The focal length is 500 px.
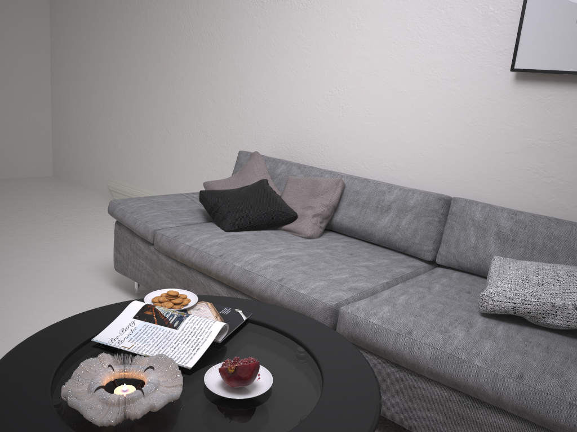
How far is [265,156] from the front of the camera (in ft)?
10.2

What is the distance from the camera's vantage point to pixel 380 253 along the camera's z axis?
2.41m

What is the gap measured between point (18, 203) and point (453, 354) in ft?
13.5

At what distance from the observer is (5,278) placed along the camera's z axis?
2.77 meters

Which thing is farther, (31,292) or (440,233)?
(31,292)

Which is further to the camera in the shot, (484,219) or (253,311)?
(484,219)

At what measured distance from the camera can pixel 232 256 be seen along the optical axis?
84.7 inches

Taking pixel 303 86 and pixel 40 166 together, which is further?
pixel 40 166

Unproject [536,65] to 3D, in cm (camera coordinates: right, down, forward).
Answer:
(103, -68, 226)

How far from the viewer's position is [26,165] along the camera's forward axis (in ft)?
17.6

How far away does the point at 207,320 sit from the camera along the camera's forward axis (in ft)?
4.66

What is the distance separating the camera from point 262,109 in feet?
11.3

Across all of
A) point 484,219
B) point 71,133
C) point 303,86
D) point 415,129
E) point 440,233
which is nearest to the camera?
point 484,219

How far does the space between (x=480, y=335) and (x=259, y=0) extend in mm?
2685

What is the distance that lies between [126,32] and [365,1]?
97.5 inches

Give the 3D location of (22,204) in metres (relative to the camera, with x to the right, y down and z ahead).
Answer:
(-2.47, -0.10, 4.31)

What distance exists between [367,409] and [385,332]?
0.50 meters

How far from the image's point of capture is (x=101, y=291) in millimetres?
2738

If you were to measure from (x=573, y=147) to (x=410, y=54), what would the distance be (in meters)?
0.97

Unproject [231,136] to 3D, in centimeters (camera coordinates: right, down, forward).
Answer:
(-57, -59, 368)

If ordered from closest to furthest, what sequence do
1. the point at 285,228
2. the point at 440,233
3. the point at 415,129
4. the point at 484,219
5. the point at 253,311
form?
the point at 253,311 < the point at 484,219 < the point at 440,233 < the point at 285,228 < the point at 415,129

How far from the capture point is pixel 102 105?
15.6ft

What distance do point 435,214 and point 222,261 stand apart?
1010 millimetres
